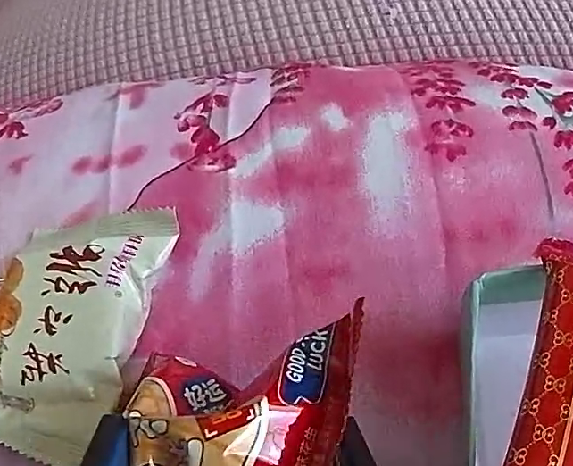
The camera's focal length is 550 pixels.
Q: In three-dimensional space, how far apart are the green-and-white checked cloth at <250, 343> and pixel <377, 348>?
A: I can't tell, because I don't see any green-and-white checked cloth.
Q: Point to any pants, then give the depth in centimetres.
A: I can't find the pants in this picture.
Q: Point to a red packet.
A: <257, 460>
